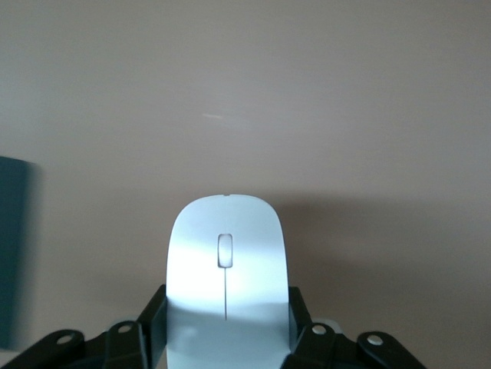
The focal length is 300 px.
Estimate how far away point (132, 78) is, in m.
0.272
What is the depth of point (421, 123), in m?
0.247
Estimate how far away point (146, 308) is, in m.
0.132
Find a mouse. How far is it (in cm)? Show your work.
Pixel: (227, 280)
Edge pixels: (166, 282), (287, 281)
Size in pixels = √((287 − 166)² + (282 − 281)²) = 121 px
Actual size ≈ 5.7 cm
Distance from the camera = focal length × actual size ÷ size in pixels = 300 × 5.7 ÷ 121 = 14.1 cm
